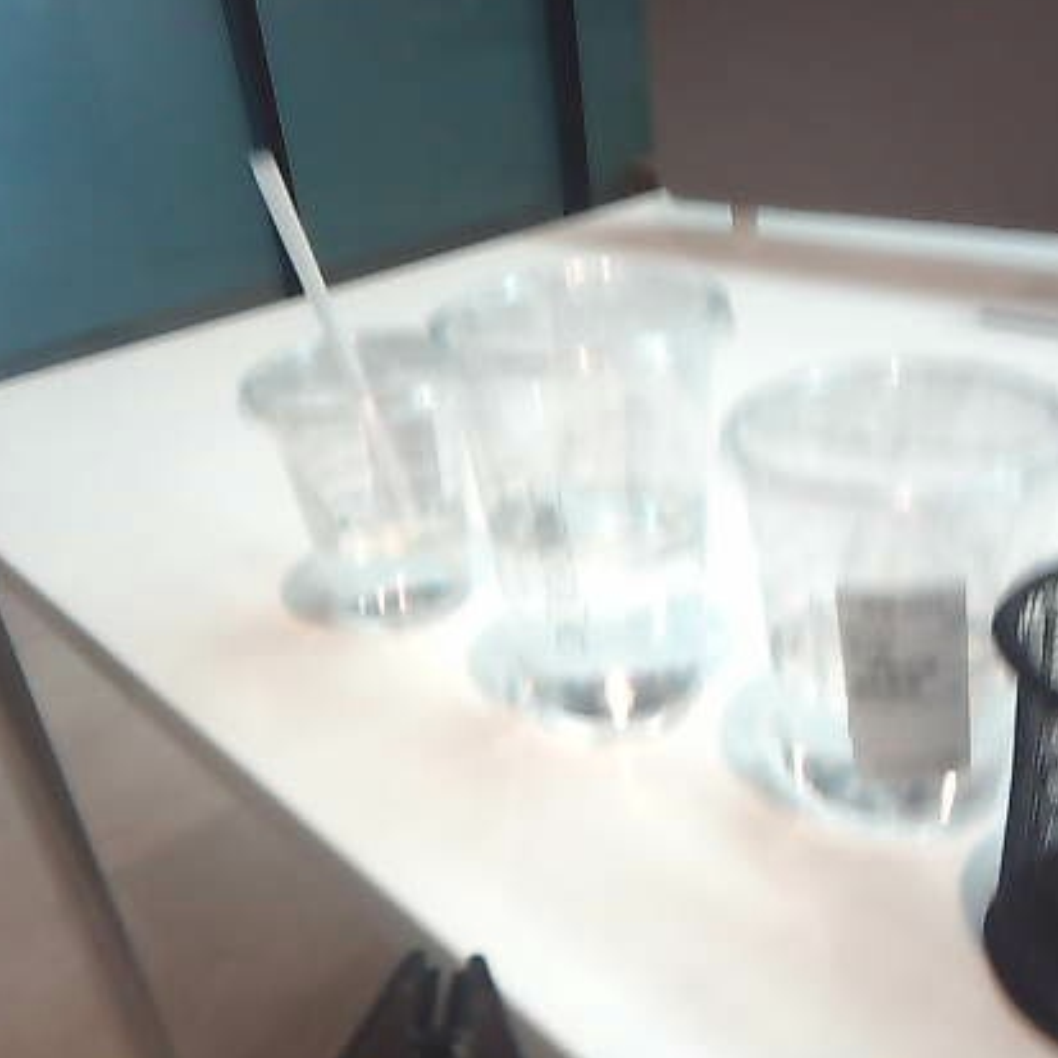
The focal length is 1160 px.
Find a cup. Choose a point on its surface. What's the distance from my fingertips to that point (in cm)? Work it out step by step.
Where the fingertips would meet: pixel (448, 1003), depth ≈ 9.6 cm
Cup: pixel (580, 354), depth ≈ 32.8 cm
Forward = object depth - fingertip depth = 32.8 - 9.6 = 23.2 cm
Right of the fingertips ≈ 1.5 cm
Down from the fingertips ≈ -9.2 cm
Distance = √(forward² + right² + down²) = √(23.2² + 1.5² + (-9.2)²) = 25.0 cm
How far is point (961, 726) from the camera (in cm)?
32.1
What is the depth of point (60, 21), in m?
2.669
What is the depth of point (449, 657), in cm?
46.2
